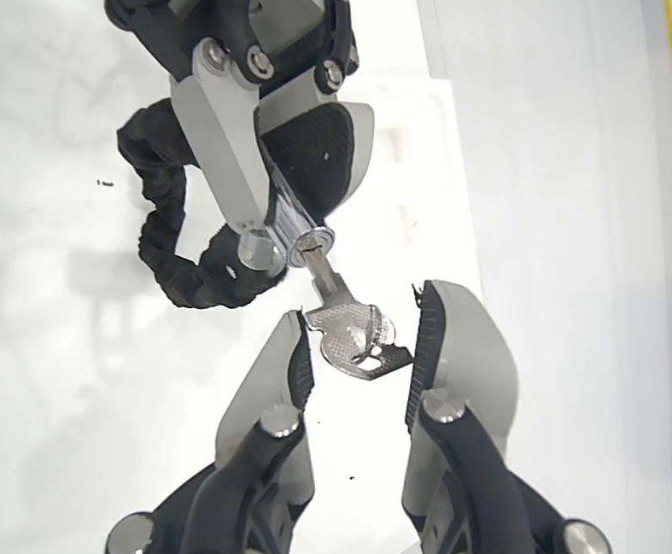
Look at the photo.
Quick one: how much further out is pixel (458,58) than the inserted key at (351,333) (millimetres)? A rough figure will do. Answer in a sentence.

Depth-wise, pixel (458,58) exceeds the inserted key at (351,333) by 1203 millimeters.

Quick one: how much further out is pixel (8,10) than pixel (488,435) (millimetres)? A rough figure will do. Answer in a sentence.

Depth-wise, pixel (8,10) exceeds pixel (488,435) by 258 millimeters.

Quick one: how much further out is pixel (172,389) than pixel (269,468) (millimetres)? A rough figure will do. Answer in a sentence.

Depth-wise, pixel (172,389) exceeds pixel (269,468) by 317 millimeters.

